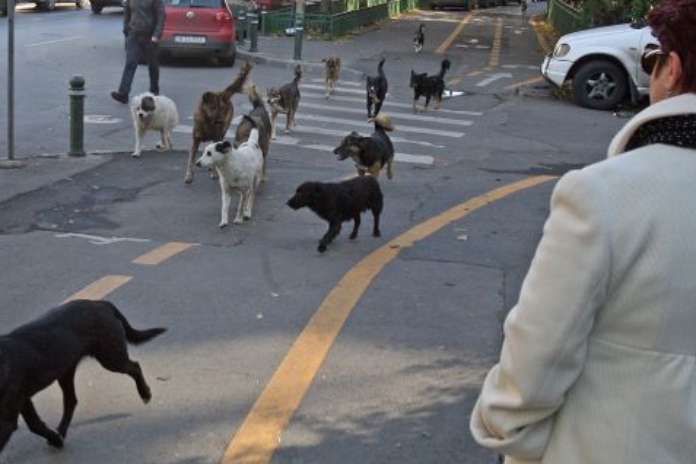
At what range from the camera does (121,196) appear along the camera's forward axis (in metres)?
9.61

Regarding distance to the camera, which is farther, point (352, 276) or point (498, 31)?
point (498, 31)

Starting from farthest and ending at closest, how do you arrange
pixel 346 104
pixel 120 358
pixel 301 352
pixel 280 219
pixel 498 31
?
1. pixel 498 31
2. pixel 346 104
3. pixel 280 219
4. pixel 301 352
5. pixel 120 358

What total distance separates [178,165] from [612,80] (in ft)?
31.1

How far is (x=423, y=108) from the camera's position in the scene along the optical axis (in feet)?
55.8

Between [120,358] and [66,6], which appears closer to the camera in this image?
[120,358]

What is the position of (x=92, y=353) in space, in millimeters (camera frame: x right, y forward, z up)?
(-1194, 4476, -570)

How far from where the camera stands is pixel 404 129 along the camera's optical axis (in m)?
14.9

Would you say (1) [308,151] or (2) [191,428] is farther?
(1) [308,151]

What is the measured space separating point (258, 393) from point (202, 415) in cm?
37

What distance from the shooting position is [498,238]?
852 centimetres

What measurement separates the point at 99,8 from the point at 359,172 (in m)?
27.2

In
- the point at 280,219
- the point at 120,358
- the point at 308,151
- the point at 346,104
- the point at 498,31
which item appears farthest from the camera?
the point at 498,31

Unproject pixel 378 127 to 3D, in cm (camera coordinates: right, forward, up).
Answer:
(32, 1033, 111)

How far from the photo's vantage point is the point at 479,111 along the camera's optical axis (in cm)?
1728

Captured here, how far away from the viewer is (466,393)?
5173 millimetres

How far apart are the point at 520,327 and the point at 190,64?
2023 centimetres

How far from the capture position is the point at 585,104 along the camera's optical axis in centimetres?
1786

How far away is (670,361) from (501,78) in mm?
20715

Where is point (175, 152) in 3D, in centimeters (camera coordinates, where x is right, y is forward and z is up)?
(-216, 1204, 100)

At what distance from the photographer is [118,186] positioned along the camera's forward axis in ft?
33.0

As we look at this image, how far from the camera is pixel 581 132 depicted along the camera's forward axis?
1547 centimetres

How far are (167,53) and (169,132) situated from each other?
9958mm
